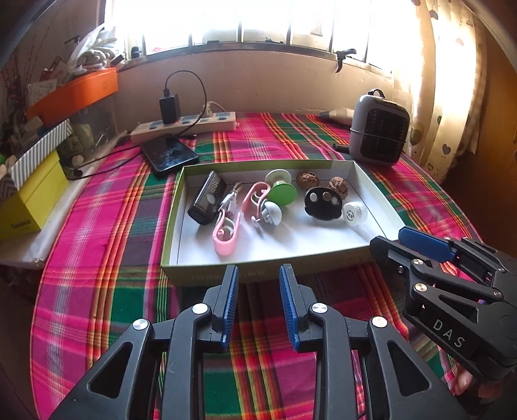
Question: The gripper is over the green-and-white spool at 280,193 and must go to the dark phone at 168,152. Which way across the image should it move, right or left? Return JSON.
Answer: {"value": "left"}

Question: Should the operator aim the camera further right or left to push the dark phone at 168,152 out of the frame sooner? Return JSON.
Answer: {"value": "right"}

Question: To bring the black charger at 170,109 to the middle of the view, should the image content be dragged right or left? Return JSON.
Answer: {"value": "right"}

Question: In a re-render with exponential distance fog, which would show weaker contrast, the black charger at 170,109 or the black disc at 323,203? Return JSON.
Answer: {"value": "the black charger"}

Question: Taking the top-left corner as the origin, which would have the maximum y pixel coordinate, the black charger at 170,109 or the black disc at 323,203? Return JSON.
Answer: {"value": "the black disc"}

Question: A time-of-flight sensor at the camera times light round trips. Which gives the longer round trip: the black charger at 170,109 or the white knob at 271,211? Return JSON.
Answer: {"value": "the black charger"}

